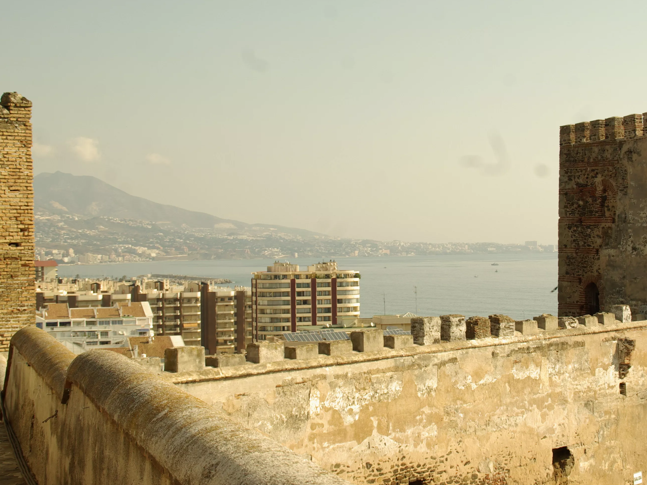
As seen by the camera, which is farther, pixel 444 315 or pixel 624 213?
pixel 624 213

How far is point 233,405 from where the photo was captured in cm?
869

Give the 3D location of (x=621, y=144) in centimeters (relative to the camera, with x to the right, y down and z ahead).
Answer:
(579, -190, 1457)

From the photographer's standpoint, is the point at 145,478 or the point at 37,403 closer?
the point at 145,478

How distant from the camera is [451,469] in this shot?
11105 millimetres

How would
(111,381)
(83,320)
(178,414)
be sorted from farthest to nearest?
(83,320)
(111,381)
(178,414)

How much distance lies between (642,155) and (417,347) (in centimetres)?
660

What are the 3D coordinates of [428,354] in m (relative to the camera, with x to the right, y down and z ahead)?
(1.47, 1.56, 10.75)

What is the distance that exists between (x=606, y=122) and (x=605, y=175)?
3.45 feet

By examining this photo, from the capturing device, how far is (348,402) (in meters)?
9.90

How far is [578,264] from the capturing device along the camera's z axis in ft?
51.2

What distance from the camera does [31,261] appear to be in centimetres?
1141

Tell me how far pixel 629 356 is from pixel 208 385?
812cm

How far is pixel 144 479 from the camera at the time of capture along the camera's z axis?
3791 mm

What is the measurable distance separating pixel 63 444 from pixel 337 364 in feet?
15.2

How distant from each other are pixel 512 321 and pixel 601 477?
350 centimetres

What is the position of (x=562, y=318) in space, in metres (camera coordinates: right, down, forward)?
(4.11, 1.31, 13.07)

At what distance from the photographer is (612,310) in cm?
1455

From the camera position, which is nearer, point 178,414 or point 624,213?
point 178,414

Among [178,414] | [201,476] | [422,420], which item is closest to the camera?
[201,476]

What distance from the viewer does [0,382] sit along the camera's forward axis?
31.4 ft

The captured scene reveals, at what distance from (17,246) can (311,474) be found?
31.9 ft

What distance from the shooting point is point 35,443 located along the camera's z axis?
6.83m
